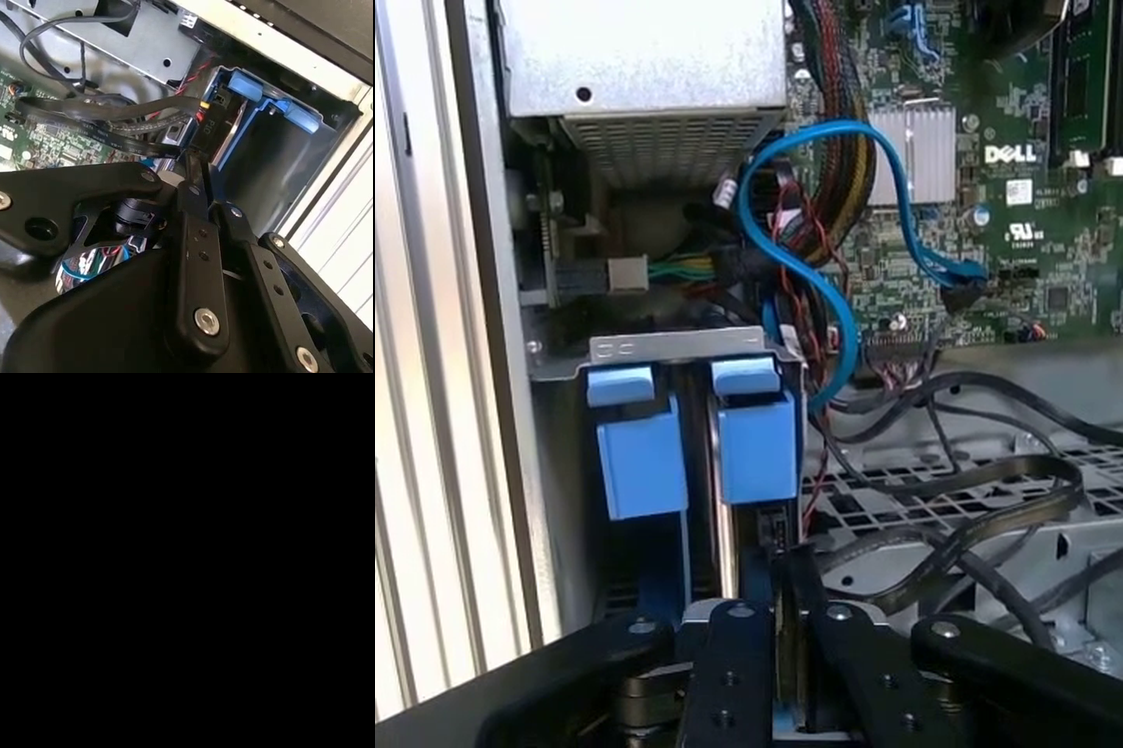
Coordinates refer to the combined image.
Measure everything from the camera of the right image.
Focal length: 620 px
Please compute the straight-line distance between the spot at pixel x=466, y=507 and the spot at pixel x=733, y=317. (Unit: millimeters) 168
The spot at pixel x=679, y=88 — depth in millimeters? 136
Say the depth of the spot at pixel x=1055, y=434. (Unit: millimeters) 336
